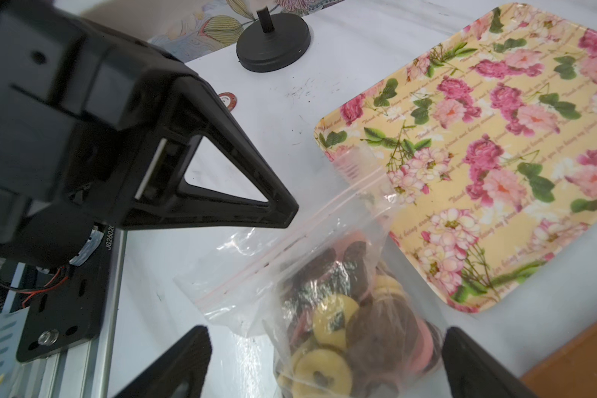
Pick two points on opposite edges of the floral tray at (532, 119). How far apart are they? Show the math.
Real span ≈ 22.6 cm
Opposite edges: (450, 38), (595, 221)
Span in the image = √((595 - 450)² + (221 - 38)²) = 233 px
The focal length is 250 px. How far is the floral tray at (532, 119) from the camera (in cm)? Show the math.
Depth = focal length × real span / span in the image = 250 × 22.6 / 233 = 24.2 cm
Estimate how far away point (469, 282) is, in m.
0.185
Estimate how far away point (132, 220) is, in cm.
10.6
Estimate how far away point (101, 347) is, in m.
0.214
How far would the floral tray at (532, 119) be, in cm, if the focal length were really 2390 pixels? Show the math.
Depth = focal length × real span / span in the image = 2390 × 22.6 / 233 = 231.8 cm
